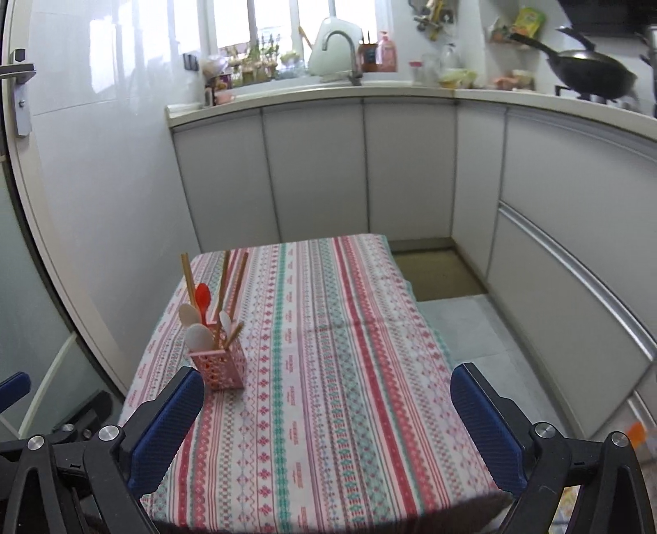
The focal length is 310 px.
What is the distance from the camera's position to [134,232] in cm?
82.4

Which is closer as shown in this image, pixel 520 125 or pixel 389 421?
pixel 389 421

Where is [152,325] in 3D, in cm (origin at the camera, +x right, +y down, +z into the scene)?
(-60.2, 16.4, 89.7)

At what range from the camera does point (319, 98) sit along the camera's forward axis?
3.447 ft

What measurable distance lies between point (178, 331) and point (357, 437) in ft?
1.486

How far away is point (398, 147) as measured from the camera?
1181 mm

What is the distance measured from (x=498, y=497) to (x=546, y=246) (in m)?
0.681

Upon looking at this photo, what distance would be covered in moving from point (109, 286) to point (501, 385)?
1.180 metres

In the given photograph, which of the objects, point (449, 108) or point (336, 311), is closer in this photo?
point (336, 311)

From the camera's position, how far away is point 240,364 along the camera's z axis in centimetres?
49.4

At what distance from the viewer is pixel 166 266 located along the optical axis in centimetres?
103.0

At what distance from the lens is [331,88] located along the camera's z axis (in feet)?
3.347

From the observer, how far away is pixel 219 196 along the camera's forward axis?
4.033ft

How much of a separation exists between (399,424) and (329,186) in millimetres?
1042

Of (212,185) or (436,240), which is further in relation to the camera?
(436,240)

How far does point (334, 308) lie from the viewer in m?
0.661

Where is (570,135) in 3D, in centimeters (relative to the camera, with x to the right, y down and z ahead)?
(58.2, -34.4, 50.9)

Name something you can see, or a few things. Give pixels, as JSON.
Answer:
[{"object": "black wok", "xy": [591, 78]}]
